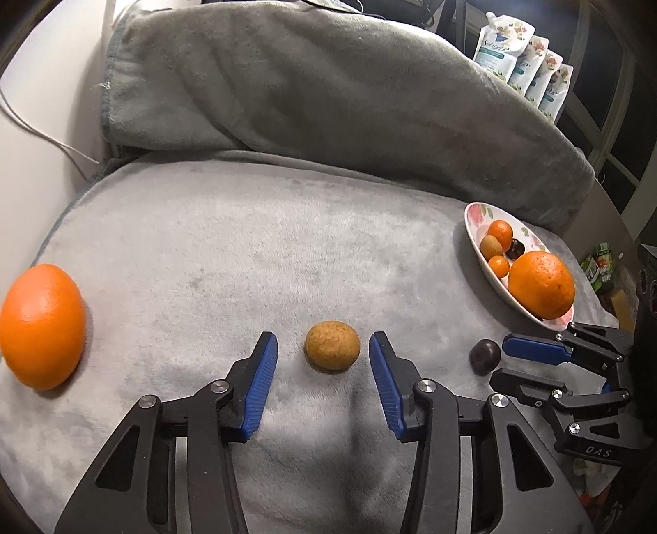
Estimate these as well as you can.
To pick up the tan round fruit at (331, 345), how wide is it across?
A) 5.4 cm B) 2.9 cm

B

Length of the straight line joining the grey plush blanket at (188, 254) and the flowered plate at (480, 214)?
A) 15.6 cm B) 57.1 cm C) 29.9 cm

C

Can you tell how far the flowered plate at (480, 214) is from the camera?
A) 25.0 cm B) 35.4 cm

A

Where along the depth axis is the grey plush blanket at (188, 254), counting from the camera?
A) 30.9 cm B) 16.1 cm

B

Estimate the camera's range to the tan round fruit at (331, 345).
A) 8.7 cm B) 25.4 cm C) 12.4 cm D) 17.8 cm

C

